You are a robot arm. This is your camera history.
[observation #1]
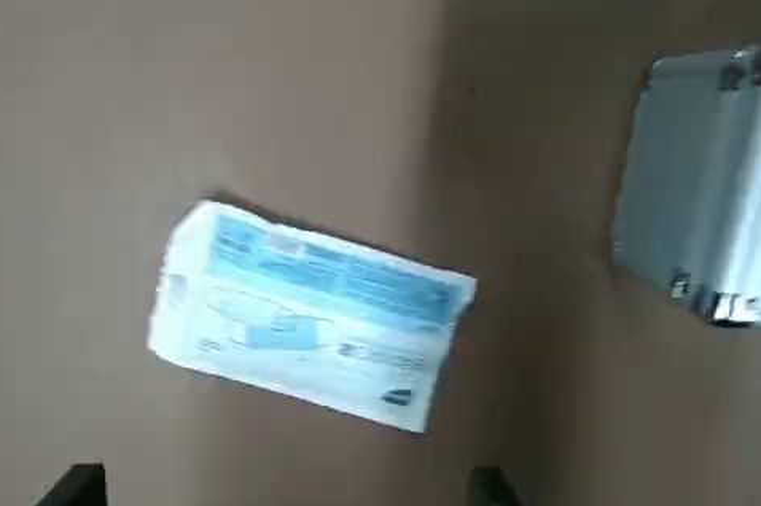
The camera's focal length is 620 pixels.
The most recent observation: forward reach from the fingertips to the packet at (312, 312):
34.4 cm
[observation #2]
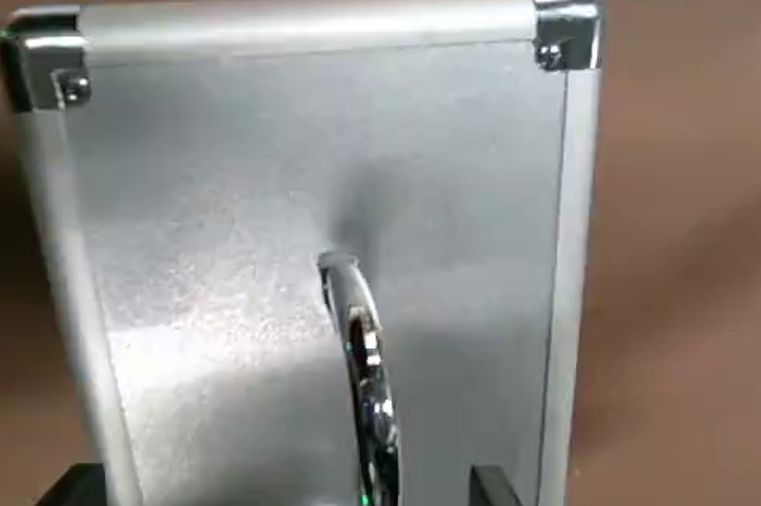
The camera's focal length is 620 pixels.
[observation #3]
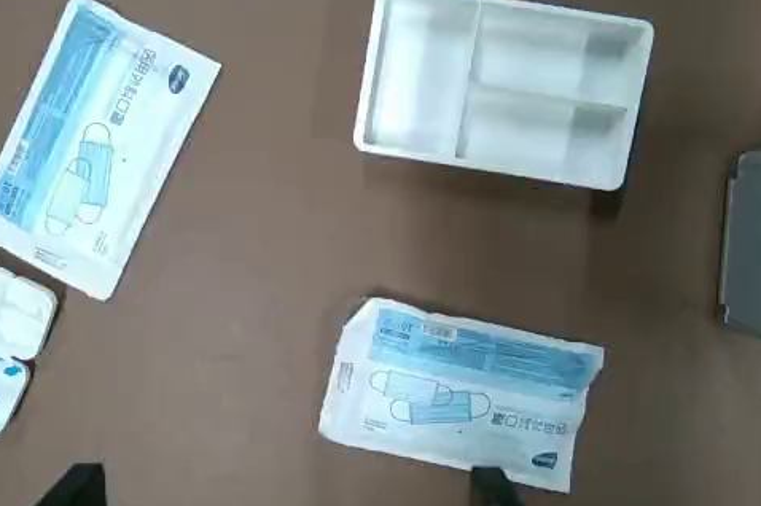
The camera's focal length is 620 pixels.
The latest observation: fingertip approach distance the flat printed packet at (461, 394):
40.6 cm
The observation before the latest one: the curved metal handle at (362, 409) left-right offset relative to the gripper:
Right 1.7 cm
